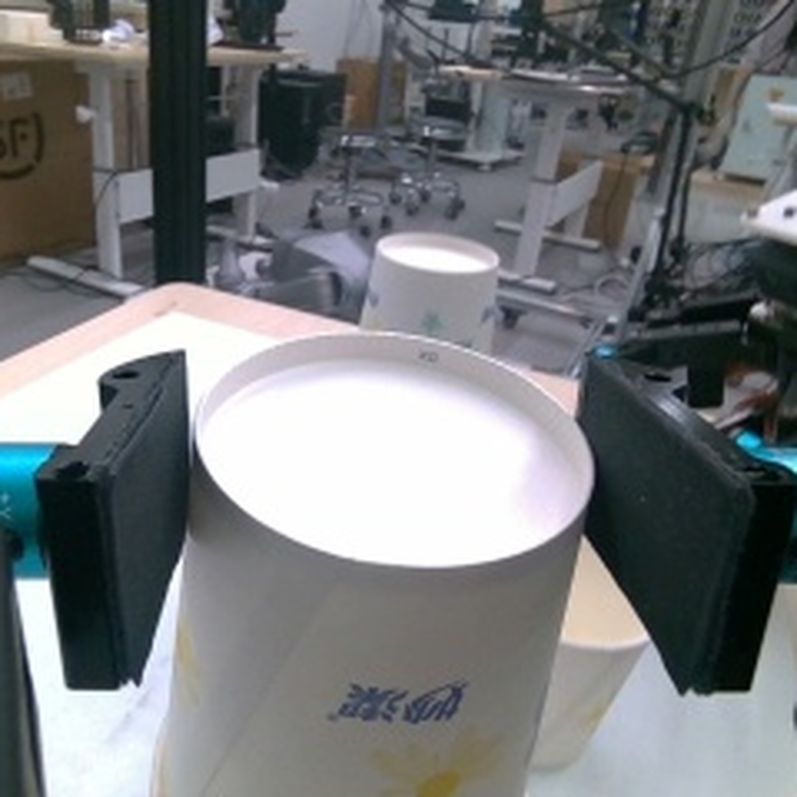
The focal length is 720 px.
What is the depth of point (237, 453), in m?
0.082
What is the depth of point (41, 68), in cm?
230.0
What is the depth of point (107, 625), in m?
0.072
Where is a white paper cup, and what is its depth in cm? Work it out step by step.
Location: (433, 280)
Edges: (368, 275), (492, 298)
Apparent size = √((492 − 368)² + (298 − 275)²) = 126 px
Actual size ≈ 5.3 cm
Depth = focal length × actual size / apparent size = 720 × 5.3 / 126 = 30.3 cm
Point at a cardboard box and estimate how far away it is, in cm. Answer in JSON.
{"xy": [8, 141], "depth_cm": 230.7}
